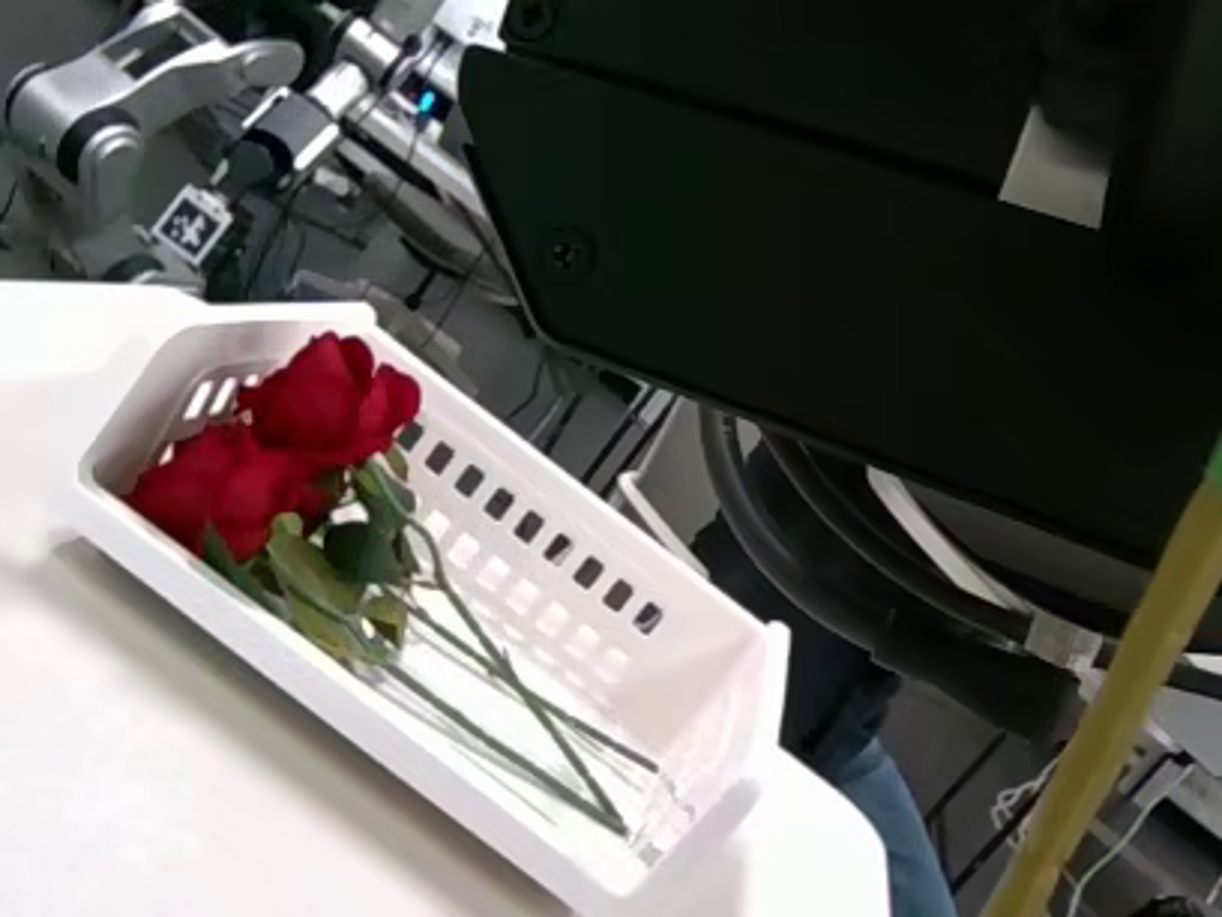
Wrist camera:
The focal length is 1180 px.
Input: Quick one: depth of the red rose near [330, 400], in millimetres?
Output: 601mm, roughly.
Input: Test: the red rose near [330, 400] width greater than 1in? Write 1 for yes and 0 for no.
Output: 1
